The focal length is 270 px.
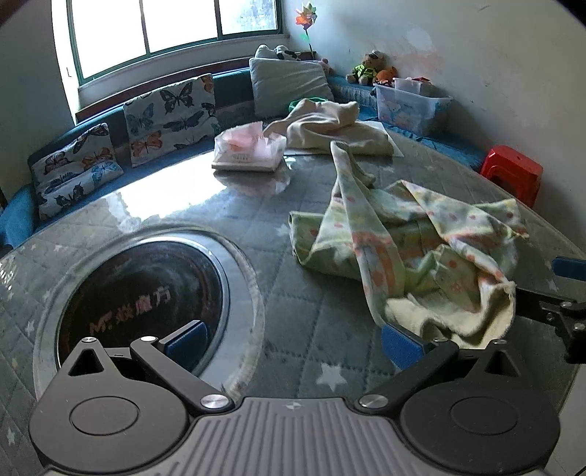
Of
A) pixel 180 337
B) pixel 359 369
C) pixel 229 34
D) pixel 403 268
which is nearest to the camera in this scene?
pixel 180 337

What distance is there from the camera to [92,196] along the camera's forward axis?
1.15 m

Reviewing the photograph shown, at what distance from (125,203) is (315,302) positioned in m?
0.39

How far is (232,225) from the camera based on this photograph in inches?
13.56

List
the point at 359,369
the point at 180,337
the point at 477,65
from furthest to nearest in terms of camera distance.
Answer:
the point at 477,65 > the point at 359,369 > the point at 180,337

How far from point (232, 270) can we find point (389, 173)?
0.986 feet

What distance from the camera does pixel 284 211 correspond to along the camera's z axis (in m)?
0.36

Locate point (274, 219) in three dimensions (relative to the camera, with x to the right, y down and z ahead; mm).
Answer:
(-26, -49, 347)

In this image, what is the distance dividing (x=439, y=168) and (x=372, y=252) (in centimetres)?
33.3

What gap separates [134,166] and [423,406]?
1743 millimetres

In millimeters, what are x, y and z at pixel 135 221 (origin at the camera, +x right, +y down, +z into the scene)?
(-249, -58, 375)

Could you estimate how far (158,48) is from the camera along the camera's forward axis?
5.515ft

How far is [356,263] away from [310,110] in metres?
0.44

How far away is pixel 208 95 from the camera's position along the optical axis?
146.6cm

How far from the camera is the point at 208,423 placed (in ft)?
0.17

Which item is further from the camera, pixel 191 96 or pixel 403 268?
pixel 191 96

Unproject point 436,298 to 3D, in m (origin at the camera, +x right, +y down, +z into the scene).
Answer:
(0.129, 0.037, 0.224)

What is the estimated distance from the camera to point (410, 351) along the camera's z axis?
0.10m

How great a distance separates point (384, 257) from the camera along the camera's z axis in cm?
22.6

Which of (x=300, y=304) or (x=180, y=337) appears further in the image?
(x=300, y=304)

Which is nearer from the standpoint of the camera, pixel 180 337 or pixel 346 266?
pixel 180 337

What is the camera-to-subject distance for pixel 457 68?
108.2 cm

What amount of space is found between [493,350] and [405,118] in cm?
163.1
